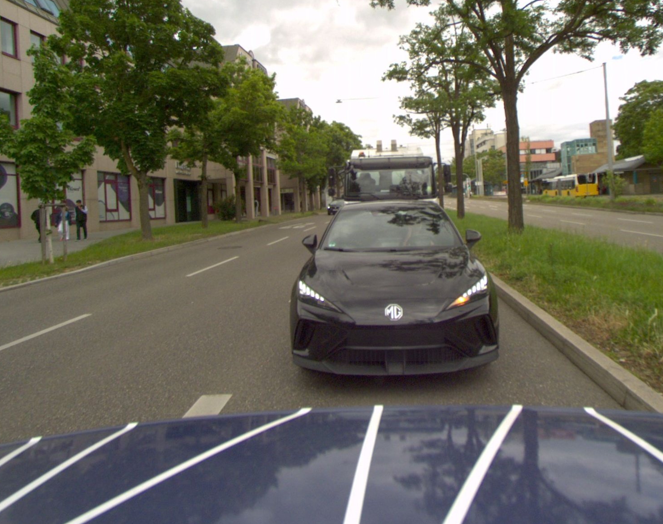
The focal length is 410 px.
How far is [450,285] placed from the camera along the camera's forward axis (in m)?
3.41

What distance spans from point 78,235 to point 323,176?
3044cm

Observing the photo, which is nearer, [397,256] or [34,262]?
[397,256]

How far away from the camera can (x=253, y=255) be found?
44.2ft

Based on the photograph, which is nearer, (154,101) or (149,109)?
(154,101)

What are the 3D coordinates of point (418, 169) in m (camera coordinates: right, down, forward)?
(2.01, -2.10, 8.90)

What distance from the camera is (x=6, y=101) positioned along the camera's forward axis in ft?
70.0

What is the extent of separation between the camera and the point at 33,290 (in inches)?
375

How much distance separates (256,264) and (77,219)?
39.6 ft

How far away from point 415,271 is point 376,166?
18.8 feet

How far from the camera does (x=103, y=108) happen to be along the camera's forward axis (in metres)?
15.7

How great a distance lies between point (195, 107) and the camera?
1776 centimetres

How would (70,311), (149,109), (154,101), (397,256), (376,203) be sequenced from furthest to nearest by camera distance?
1. (149,109)
2. (154,101)
3. (376,203)
4. (70,311)
5. (397,256)

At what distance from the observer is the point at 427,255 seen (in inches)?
198

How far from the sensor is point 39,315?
740 cm

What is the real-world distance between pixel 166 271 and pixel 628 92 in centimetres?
5013

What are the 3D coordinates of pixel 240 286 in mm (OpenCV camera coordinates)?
(-1788, 426, 8823)

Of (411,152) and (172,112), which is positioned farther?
(172,112)

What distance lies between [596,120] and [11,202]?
70.9 meters

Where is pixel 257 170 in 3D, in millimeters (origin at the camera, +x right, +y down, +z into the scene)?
(-6789, -8854, 39310)

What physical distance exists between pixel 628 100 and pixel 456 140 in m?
35.2

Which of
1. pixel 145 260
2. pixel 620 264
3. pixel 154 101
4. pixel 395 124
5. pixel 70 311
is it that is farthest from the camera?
pixel 395 124

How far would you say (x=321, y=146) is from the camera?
122 feet
